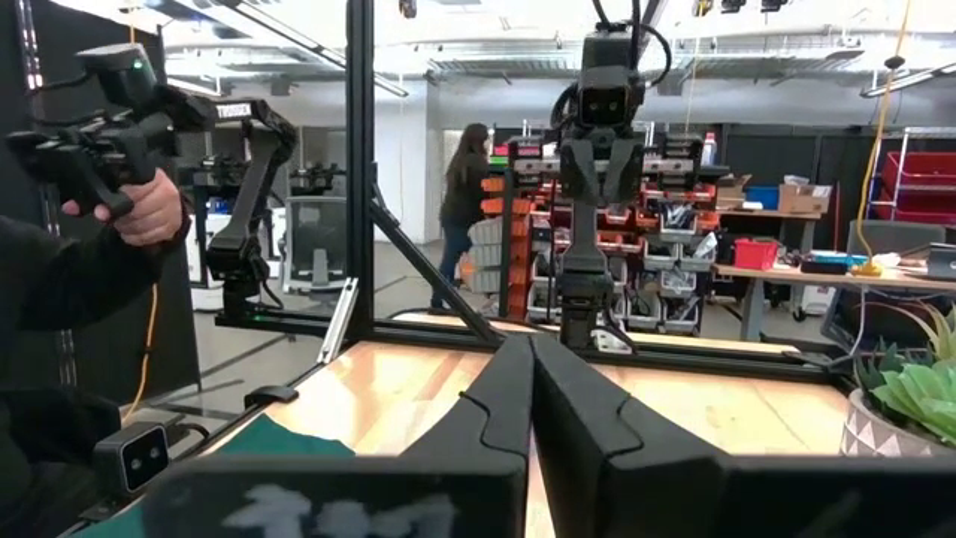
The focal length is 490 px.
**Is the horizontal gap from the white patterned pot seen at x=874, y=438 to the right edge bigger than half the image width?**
no

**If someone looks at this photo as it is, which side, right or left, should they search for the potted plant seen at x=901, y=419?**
right

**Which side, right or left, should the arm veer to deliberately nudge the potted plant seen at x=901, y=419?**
right

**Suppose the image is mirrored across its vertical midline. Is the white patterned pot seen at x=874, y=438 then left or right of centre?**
left

